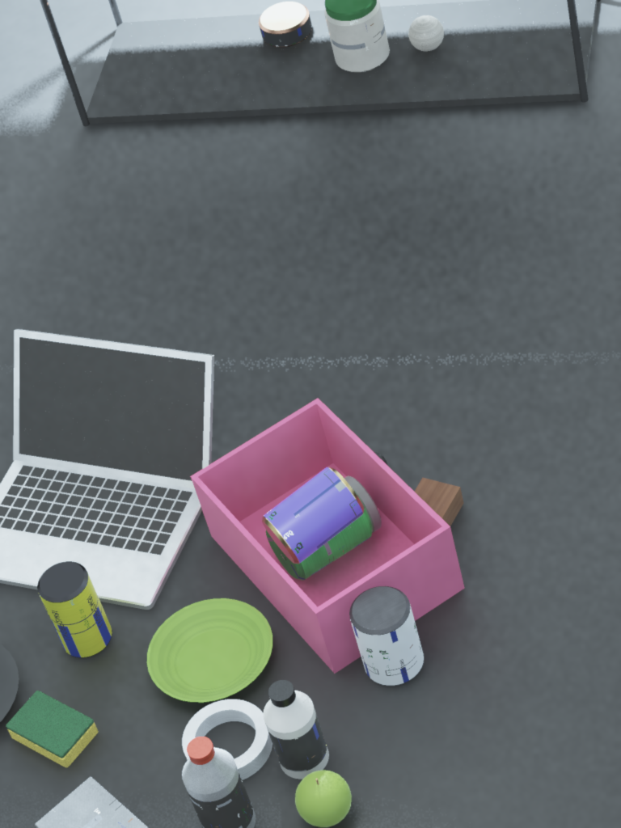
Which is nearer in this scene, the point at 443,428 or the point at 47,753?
the point at 47,753

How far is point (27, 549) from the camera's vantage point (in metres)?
2.92

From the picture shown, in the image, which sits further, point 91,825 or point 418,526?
point 418,526

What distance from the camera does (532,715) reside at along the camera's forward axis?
2591mm

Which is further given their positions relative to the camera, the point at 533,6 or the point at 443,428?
the point at 533,6

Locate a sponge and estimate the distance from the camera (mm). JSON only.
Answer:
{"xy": [52, 728], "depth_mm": 2684}

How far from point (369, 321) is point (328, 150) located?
40.1cm

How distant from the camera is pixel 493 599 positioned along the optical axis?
272.2 cm

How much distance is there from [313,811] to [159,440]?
0.64 metres

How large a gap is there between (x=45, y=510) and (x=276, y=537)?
0.42 metres

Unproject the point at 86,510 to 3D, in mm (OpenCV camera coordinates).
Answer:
(-303, 131, 2948)

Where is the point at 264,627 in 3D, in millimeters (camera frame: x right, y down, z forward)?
(-58, 269, 2737)

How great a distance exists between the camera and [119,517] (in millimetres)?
2927

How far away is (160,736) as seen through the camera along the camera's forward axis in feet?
8.79

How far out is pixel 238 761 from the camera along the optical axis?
2599mm

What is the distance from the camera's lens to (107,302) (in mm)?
3253

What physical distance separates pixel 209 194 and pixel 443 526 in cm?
92.2

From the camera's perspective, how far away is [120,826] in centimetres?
251.6
